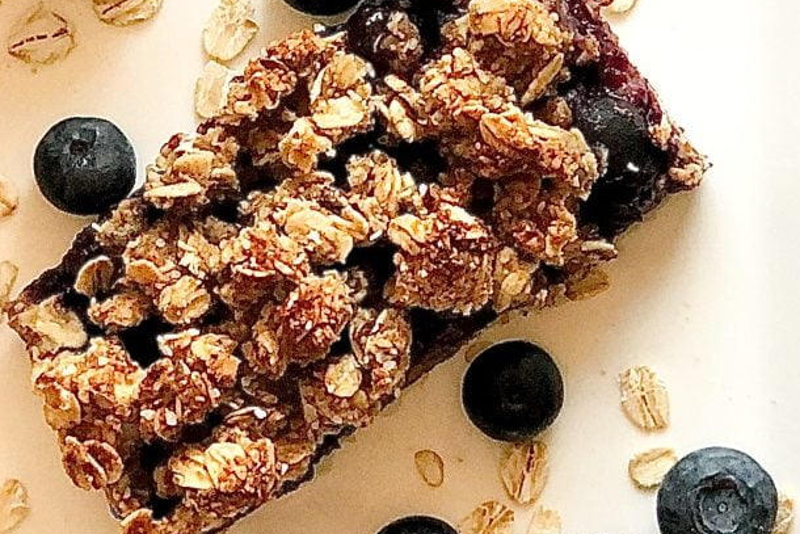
Q1. Is the separation between the point at x=182, y=303 and the camera under 300 millimetres?
(a) No (b) Yes
A1. a

Q2. What's the camera depth reading for the blueberry oatmeal bar?
(a) 526 millimetres (b) 367 millimetres (c) 755 millimetres
A2. b

Q3. What is the distance between the camera and the blueberry at x=617, y=156?
(a) 666 millimetres (b) 375 millimetres
A3. b

Q4. I'd like the distance from the camera to the white square plate.
(a) 389 millimetres (b) 268 millimetres (c) 563 millimetres (d) 815 millimetres
A4. a

Q5. How far back from the lens is the point at x=214, y=290?
(a) 192 millimetres (b) 721 millimetres (c) 1399 millimetres (d) 372 millimetres
A5. d

